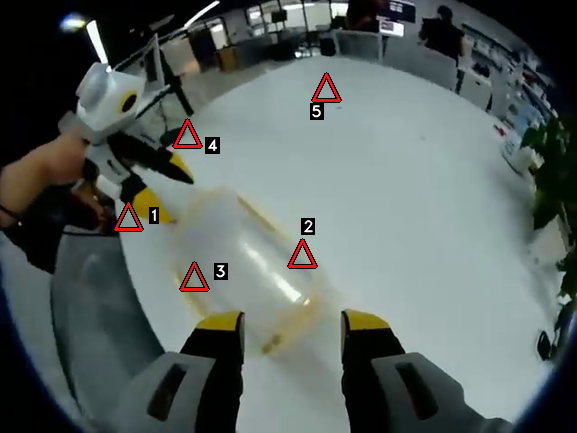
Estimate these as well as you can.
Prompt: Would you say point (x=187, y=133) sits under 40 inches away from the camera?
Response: Yes.

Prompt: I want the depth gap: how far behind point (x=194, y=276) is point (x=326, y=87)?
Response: 9.3 inches.

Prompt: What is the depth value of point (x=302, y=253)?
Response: 9.4 inches.

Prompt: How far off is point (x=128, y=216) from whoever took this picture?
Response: 14.0 inches.

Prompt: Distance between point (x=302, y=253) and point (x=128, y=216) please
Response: 17.6 inches.

